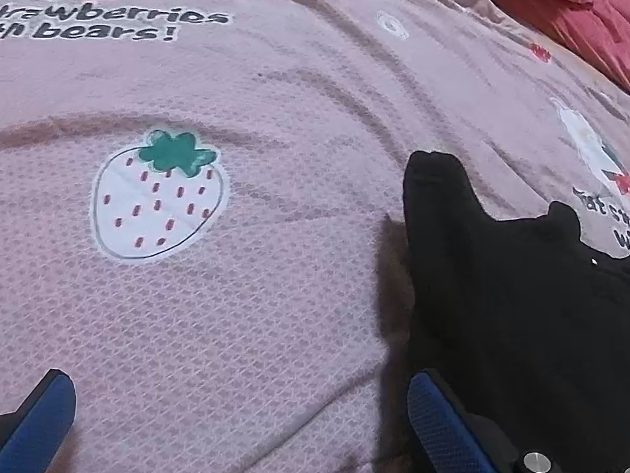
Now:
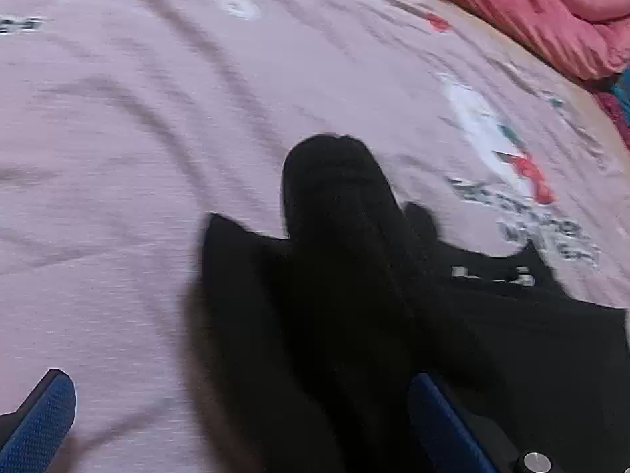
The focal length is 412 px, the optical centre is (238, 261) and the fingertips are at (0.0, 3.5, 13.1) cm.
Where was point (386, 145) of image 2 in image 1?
[530, 157]
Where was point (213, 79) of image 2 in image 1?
[398, 85]
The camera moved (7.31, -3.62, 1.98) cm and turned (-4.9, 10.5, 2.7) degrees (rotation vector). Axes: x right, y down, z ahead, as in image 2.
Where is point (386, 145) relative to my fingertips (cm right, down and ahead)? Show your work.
In image 1: (530, 157)
Lens distortion: too large to triangulate
Depth by eye ≈ 27.7 cm
Right of the camera ≈ 10.7 cm
Down from the camera ≈ -8.4 cm
From the fingertips = (right, down, depth) − fingertips = (10.7, -8.4, 27.7) − (0.0, 3.5, 13.1) = (10.7, -11.9, 14.6) cm
Would closing now pinch that exact spot? no
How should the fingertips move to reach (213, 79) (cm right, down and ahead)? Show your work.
In image 1: (398, 85)
Lens distortion: too large to triangulate
Depth by eye ≈ 24.0 cm
Right of the camera ≈ -1.6 cm
Down from the camera ≈ -11.4 cm
From the fingertips = (right, down, depth) − fingertips = (-1.6, -11.4, 24.0) − (0.0, 3.5, 13.1) = (-1.6, -14.9, 10.9) cm
Would closing now pinch that exact spot? no
